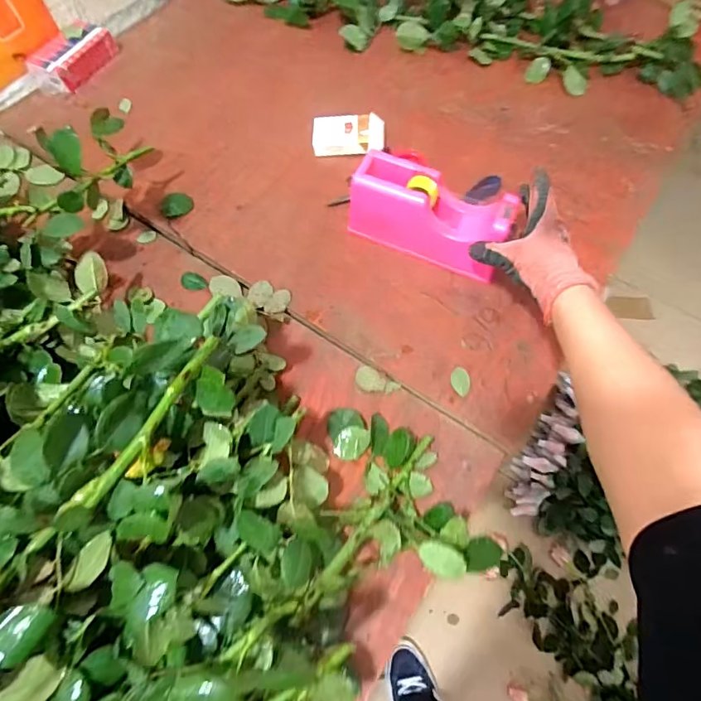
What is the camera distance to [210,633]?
1.277ft

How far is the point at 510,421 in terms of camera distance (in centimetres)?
52.7

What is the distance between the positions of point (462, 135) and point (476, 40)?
9.56 inches

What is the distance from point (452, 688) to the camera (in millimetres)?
1144

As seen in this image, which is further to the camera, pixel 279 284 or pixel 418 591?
pixel 279 284

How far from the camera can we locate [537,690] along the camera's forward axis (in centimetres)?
110.5

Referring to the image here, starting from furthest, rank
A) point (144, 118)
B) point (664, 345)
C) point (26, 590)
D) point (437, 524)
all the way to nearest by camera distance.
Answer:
point (664, 345), point (144, 118), point (437, 524), point (26, 590)

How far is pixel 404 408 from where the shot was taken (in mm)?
543

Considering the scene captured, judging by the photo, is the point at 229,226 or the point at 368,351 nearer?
the point at 368,351

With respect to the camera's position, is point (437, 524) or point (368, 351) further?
point (368, 351)

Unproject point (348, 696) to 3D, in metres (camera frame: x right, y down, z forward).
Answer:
(-0.002, 0.263, 0.360)

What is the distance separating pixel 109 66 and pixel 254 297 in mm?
549

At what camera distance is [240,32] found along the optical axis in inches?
33.80

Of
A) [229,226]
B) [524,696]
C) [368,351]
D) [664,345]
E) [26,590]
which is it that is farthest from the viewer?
[664,345]

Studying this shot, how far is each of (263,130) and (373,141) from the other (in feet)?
0.574

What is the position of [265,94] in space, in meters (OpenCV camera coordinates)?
(-0.138, -0.417, 0.772)

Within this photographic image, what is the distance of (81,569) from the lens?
35.0 cm

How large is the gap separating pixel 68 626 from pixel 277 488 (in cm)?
19.0

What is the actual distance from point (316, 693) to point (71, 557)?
0.685ft

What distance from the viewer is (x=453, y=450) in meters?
0.523

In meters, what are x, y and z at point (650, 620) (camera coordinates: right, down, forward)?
(0.159, 0.143, 0.252)

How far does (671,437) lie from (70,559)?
42.7 cm

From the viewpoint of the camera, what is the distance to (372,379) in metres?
0.557
